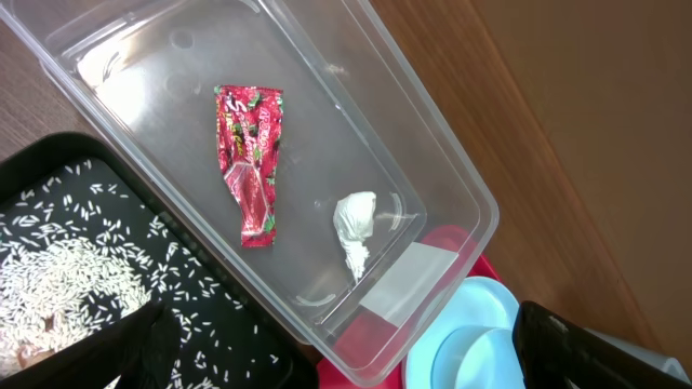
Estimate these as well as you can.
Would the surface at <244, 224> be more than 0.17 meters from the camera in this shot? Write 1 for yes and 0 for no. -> 1
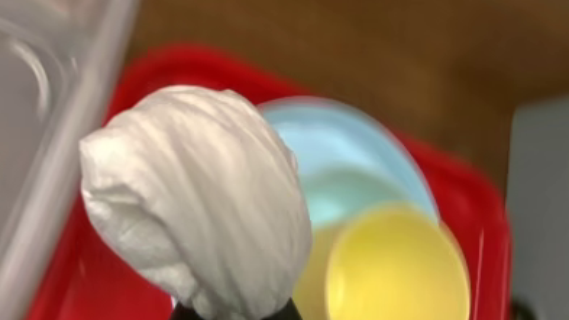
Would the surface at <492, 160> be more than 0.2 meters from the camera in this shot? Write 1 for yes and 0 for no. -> 1
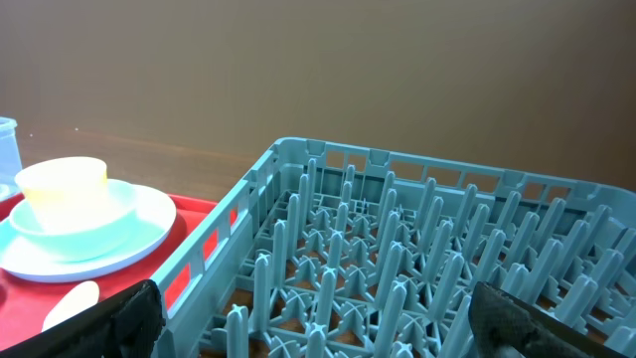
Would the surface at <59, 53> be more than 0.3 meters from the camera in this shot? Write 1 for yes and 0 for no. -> 1
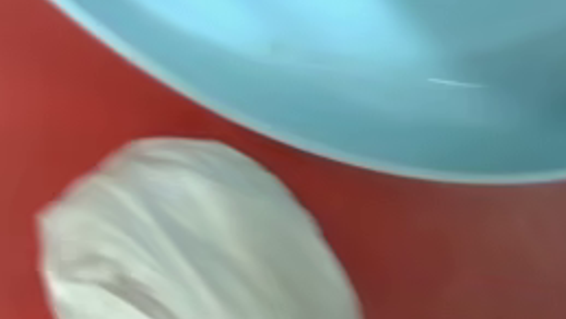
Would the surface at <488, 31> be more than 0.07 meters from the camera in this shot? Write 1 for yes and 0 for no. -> 1
